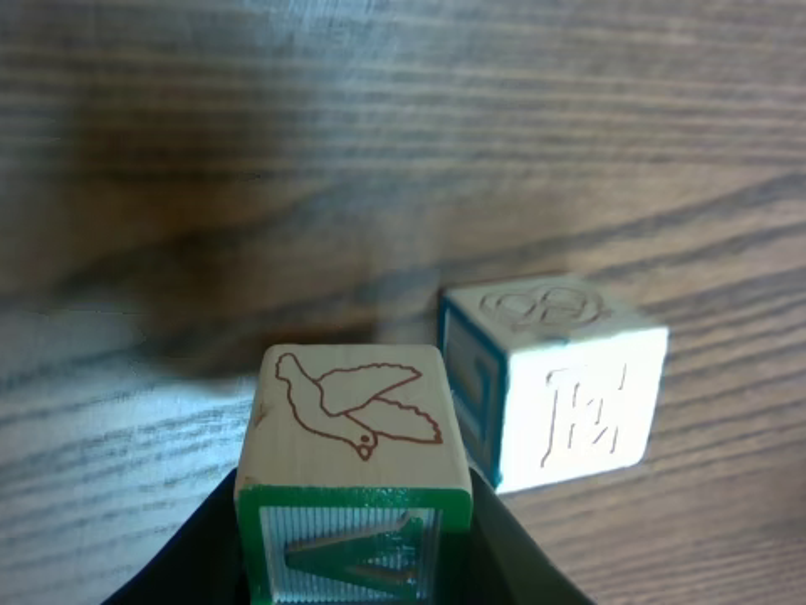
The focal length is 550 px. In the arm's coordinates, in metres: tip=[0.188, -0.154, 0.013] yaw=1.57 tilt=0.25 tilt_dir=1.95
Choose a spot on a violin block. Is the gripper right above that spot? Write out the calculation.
Violin block: pixel (351, 484)
Going straight down, the gripper lands at: (340, 496)
Gap right in the image ≈ -0.003 m
Gap up in the image ≈ 0.019 m
Image right, in the arm's axes = (cos(yaw), sin(yaw)) = (cos(1.57), sin(1.57)) = (0.001, 1.000)
Image up, in the arm's axes = (-sin(yaw), cos(yaw)) = (-1.000, 0.001)
Move = gap right · image right + gap up · image up = -0.003 · (0.001, 1.000) + 0.019 · (-1.000, 0.001) = (-0.019, -0.003) m
Target = tip + move = (0.188, -0.154) + (-0.019, -0.003) = (0.169, -0.157) m
Length of the move = √((-0.019)² + (-0.003)²) = 0.019 m
Lined up (within 0.02 m)? 0.019 < 0.02, so yes
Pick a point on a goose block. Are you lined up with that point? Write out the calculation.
Goose block: pixel (553, 352)
Going straight down, the gripper lands at: (340, 496)
Gap right in the image ≈ 0.035 m
Gap up in the image ≈ 0.027 m
Image right, in the arm's axes = (cos(yaw), sin(yaw)) = (cos(1.57), sin(1.57)) = (0.001, 1.000)
Image up, in the arm's axes = (-sin(yaw), cos(yaw)) = (-1.000, 0.001)
Move = gap right · image right + gap up · image up = 0.035 · (0.001, 1.000) + 0.027 · (-1.000, 0.001) = (-0.027, 0.035) m
Target = tip + move = (0.188, -0.154) + (-0.027, 0.035) = (0.161, -0.119) m
Length of the move = √((-0.027)² + 0.035²) = 0.044 m
Lined up (within 0.02 m)? 0.044 ≥ 0.02, so no
